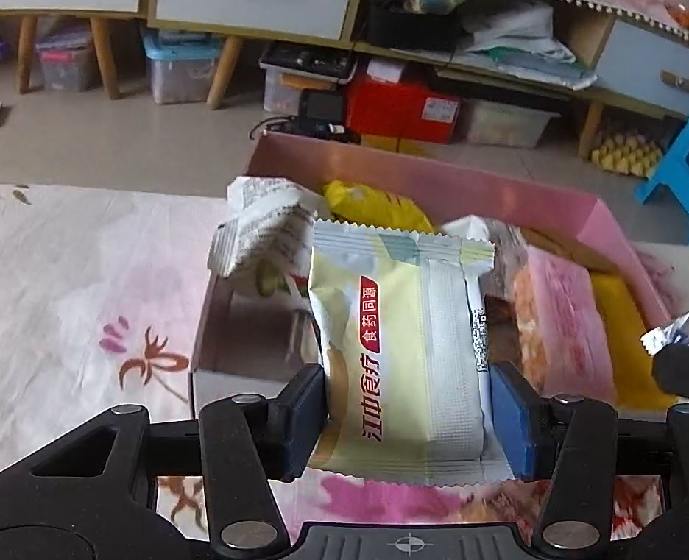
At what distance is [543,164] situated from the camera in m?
1.189

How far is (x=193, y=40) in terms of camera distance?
3.377ft

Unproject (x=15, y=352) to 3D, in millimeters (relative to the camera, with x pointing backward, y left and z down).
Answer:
(-242, 168, 39)

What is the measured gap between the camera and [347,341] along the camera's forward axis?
147 mm

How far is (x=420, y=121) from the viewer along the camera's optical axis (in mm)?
1110

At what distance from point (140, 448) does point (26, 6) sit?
110.0cm

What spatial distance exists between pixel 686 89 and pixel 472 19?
1.840 feet

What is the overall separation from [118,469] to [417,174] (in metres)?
0.312

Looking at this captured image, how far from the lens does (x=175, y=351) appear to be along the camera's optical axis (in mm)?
267

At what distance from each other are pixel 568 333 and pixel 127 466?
0.204 meters

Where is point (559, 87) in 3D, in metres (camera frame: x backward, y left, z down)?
(-1.056, -0.453, -0.410)

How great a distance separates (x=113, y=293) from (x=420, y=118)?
936 mm

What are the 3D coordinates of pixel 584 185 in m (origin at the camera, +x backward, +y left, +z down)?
(-1.163, -0.547, -0.215)

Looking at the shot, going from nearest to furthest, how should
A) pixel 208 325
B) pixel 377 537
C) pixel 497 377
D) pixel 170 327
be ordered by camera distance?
pixel 377 537 < pixel 497 377 < pixel 208 325 < pixel 170 327

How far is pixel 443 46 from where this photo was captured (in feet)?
3.262

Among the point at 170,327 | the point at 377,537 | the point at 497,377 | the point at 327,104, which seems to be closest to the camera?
the point at 377,537

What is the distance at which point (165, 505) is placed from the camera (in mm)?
207

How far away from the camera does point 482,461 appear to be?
0.133 m

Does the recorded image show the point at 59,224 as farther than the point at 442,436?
Yes

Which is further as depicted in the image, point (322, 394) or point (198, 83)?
point (198, 83)

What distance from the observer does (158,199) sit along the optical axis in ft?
1.142

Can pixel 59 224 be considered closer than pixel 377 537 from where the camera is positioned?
No

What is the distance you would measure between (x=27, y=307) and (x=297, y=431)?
0.225 meters
